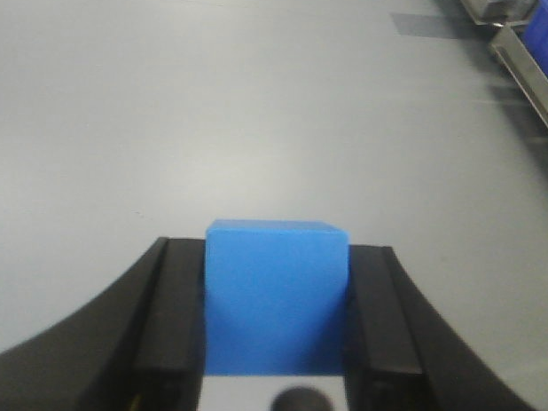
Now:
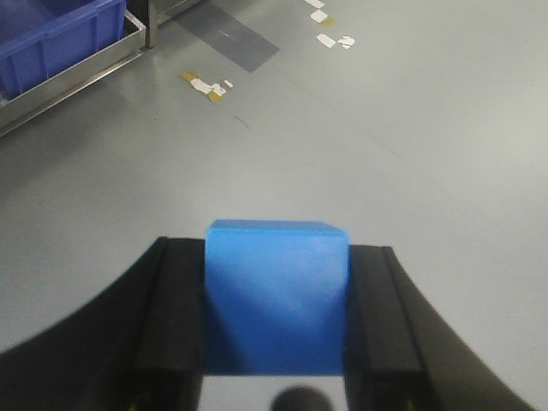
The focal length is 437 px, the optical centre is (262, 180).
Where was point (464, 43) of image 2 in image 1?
out of view
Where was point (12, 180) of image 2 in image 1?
out of view
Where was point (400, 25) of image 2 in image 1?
out of view
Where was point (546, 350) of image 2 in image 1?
[398, 178]
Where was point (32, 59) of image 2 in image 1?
out of view
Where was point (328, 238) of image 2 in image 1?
moved
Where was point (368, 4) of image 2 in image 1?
out of view
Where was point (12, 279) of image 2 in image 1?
out of view
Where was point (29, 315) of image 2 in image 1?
out of view
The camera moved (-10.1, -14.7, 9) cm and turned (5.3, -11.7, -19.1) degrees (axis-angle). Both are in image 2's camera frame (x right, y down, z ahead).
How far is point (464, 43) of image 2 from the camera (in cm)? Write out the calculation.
Match in image 1: out of view, so can't triangulate
Estimated depth ≈ 183.5 cm
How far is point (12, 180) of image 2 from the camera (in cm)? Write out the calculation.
Match in image 1: out of view, so can't triangulate
Estimated depth ≈ 117.1 cm
